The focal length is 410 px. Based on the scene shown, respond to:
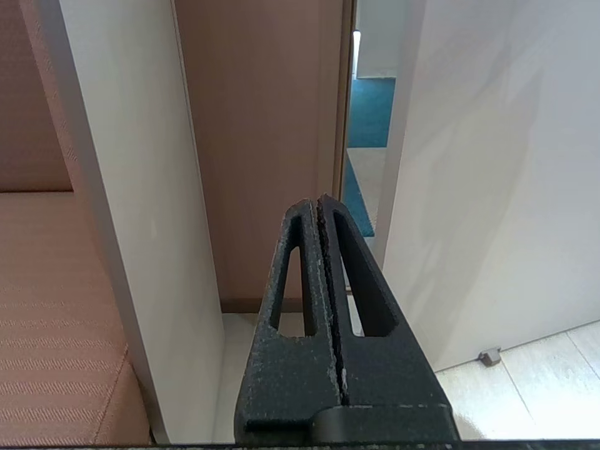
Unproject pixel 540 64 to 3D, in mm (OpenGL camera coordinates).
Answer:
(323, 217, -559)

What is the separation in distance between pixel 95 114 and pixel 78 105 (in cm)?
1.9

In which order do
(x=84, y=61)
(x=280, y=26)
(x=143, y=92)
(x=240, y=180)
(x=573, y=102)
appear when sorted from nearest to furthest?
1. (x=84, y=61)
2. (x=143, y=92)
3. (x=573, y=102)
4. (x=280, y=26)
5. (x=240, y=180)

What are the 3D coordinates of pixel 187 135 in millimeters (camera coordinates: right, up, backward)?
(-197, 158, -701)

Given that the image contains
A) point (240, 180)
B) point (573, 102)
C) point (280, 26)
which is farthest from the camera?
point (240, 180)

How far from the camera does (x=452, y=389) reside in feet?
2.94

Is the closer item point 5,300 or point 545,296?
point 5,300

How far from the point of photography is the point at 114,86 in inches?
15.81

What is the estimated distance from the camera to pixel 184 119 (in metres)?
0.69

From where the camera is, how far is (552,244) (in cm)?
79.3

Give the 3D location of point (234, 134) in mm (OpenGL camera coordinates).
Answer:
(-133, 183, -815)

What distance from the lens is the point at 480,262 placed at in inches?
29.76

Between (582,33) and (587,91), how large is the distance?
0.308 ft

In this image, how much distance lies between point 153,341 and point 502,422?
2.397 ft

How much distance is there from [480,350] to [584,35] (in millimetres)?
651

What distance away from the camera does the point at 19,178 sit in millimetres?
765

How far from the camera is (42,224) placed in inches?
26.63

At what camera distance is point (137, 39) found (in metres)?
0.47

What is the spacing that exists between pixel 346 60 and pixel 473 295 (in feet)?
1.65

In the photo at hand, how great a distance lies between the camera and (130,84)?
0.44 meters

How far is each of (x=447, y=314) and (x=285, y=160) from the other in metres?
0.46

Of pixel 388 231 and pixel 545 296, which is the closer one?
pixel 388 231

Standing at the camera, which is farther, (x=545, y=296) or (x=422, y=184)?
(x=545, y=296)
